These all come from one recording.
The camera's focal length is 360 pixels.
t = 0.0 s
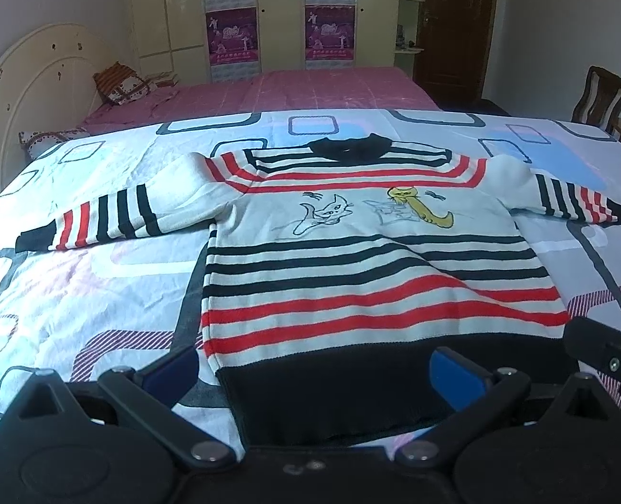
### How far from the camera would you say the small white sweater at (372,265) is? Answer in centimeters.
39.4

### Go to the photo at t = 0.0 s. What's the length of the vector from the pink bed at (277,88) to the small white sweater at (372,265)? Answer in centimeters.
158.3

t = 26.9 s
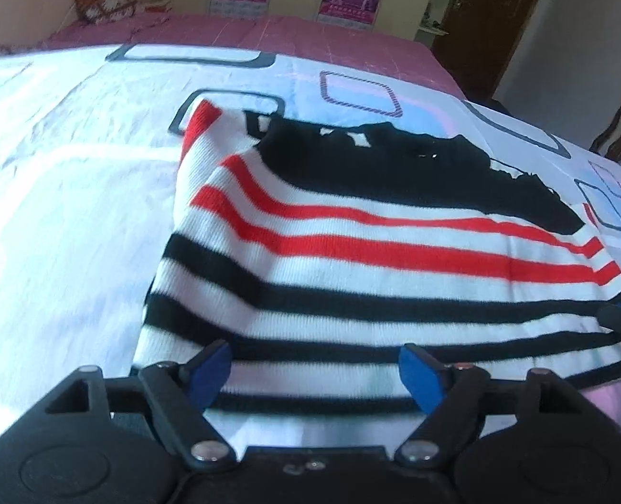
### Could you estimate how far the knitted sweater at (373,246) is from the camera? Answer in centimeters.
21.8

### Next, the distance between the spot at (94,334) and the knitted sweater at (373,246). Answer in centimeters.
16.9

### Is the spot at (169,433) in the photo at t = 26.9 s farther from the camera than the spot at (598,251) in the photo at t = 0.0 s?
No

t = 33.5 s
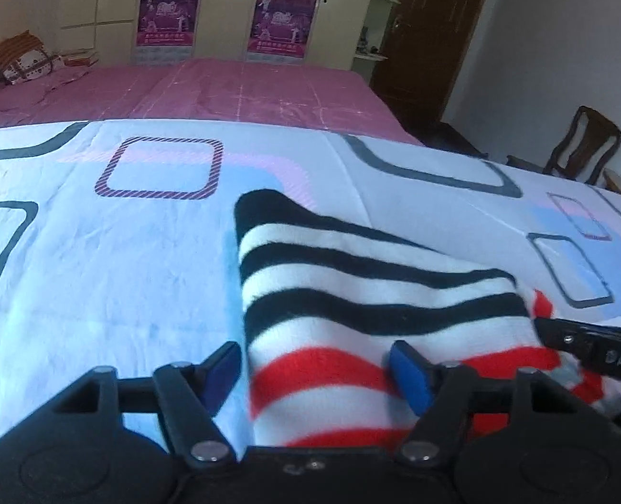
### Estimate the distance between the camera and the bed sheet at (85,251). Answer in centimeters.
19.9

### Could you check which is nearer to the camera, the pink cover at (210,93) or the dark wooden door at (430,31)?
pink cover

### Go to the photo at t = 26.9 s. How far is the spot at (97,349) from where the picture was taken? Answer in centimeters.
15.1

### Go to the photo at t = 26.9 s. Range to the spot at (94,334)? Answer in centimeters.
15.6

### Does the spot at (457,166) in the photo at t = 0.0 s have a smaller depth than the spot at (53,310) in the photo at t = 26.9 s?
No

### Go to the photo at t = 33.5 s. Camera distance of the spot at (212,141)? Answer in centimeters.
34.3

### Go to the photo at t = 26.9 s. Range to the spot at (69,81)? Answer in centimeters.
32.6

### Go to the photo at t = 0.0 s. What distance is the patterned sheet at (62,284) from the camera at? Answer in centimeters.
37.4

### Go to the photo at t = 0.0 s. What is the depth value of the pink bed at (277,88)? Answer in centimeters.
170.1

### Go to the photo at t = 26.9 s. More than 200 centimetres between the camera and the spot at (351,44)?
No

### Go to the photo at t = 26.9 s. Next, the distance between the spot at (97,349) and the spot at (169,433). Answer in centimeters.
11.7

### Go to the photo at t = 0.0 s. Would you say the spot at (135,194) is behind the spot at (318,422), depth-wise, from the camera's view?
Yes

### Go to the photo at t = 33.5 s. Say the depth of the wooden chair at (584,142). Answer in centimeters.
163.9

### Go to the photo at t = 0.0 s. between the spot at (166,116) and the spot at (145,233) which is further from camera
spot at (166,116)

